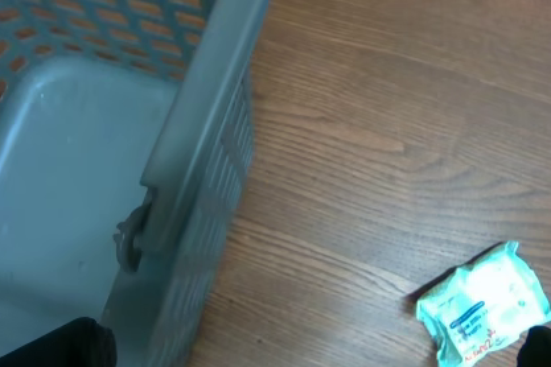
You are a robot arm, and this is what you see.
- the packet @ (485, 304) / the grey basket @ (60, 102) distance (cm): 43
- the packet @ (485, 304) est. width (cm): 10
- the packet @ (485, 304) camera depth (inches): 14
